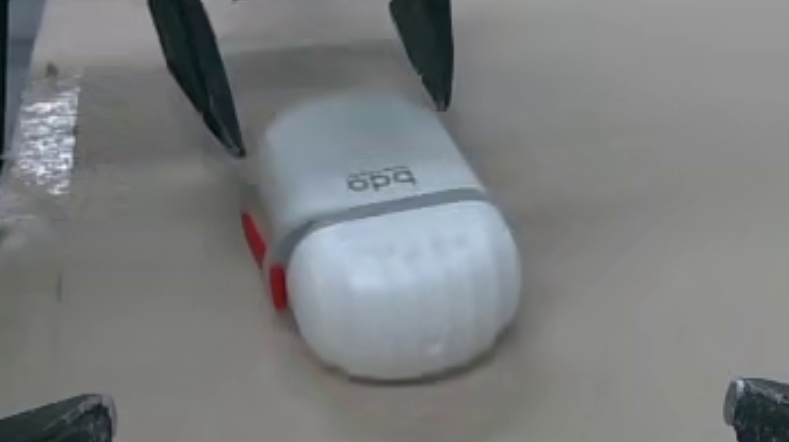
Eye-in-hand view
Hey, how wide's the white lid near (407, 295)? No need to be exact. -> 62 mm
